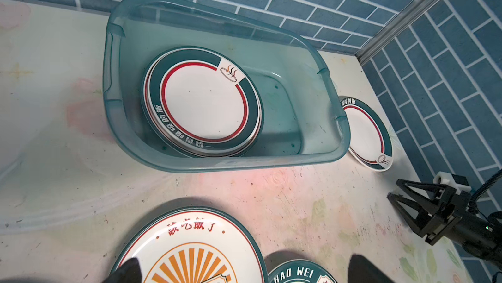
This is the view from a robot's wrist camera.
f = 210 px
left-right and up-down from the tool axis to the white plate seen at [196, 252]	63 millimeters left; 156 millimeters down
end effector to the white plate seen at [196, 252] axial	119 millimeters
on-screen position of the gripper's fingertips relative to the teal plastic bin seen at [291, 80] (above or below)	below
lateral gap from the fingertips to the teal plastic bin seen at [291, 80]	105 millimeters right
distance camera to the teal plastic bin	486 millimeters
